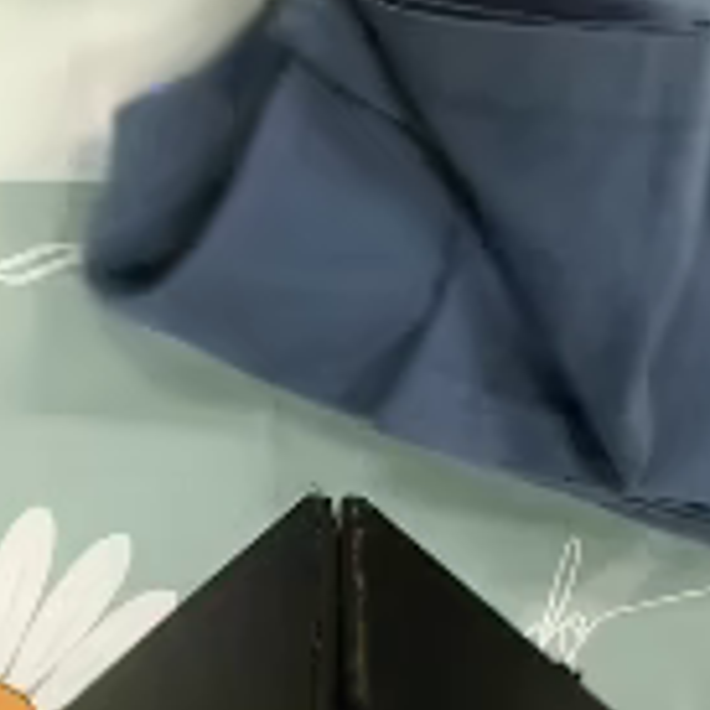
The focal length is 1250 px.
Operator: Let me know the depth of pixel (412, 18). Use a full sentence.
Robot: The range from the camera to pixel (412, 18) is 0.300 m.
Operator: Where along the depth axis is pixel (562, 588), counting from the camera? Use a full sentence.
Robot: The distance between the lens and pixel (562, 588) is 0.374 m.
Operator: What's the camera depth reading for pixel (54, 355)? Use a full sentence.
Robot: The depth at pixel (54, 355) is 0.288 m.
